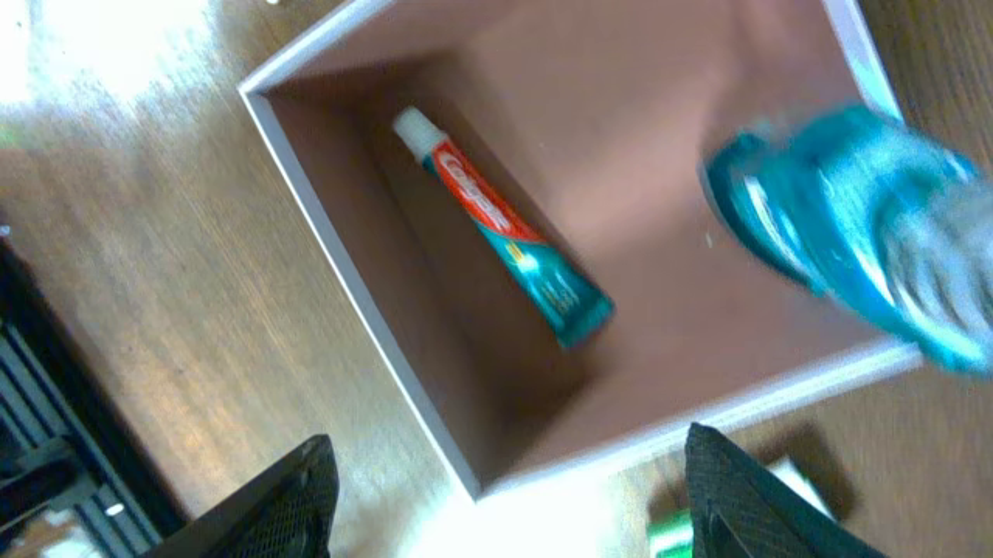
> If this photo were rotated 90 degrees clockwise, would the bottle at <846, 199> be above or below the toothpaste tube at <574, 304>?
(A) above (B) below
B
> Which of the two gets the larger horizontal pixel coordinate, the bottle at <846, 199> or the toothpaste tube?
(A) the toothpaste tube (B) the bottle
B
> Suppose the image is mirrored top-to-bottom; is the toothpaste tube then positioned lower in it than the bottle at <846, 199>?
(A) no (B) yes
A
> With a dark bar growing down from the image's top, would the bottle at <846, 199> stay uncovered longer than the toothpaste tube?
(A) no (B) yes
A
